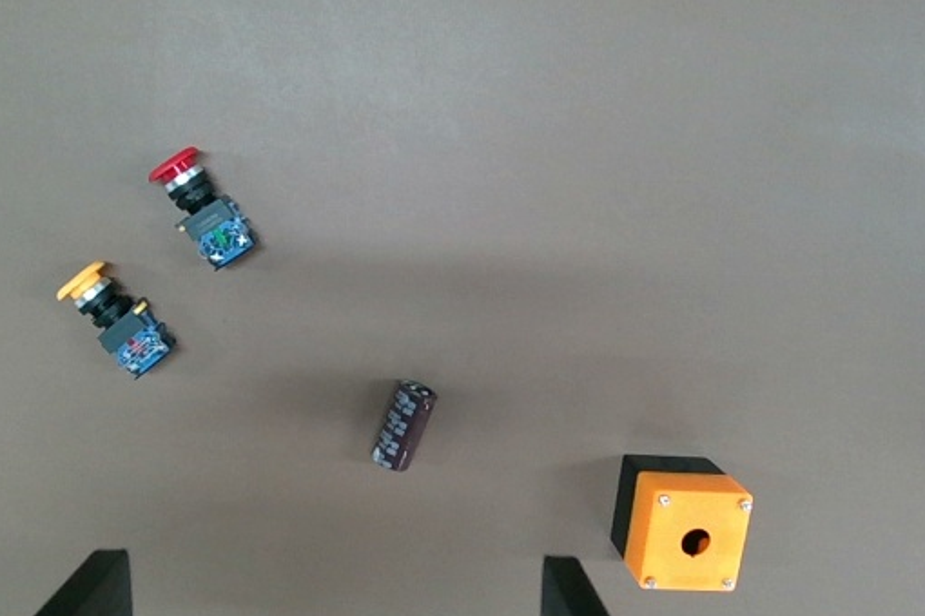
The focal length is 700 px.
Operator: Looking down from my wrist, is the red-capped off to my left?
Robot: Yes.
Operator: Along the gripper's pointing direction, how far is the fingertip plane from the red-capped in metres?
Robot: 0.313 metres.
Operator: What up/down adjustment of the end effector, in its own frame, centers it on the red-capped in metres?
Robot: Up: 0.127 metres.
